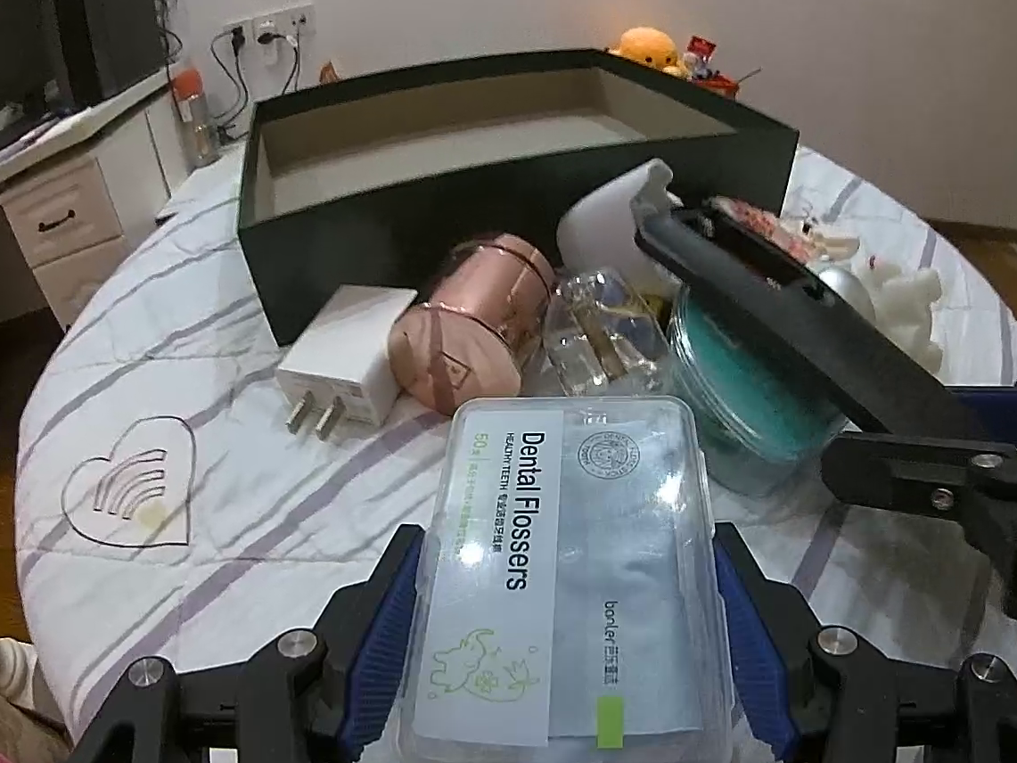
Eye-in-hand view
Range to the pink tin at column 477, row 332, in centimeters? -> 16.0 cm
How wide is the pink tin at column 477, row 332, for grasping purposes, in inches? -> 1.6 in
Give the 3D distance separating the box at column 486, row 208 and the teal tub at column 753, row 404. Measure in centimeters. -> 13.1 cm
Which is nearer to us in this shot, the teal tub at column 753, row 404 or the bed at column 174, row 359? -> the teal tub
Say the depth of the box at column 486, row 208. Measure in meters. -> 0.213 m
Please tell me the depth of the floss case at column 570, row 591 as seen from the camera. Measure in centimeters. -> 9.6 cm
